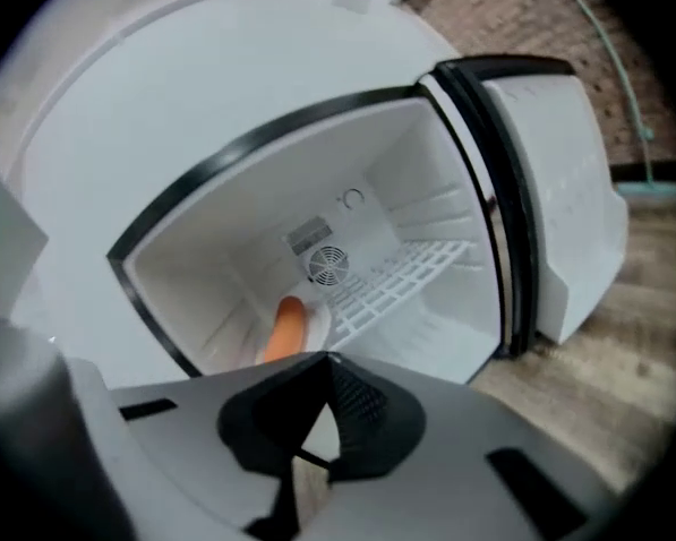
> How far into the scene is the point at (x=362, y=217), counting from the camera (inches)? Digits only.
13.1
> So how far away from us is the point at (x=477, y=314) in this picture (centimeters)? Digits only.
27.8
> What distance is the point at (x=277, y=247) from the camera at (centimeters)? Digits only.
31.2
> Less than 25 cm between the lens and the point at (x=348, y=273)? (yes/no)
No
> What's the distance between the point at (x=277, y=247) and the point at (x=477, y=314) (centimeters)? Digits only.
40.7
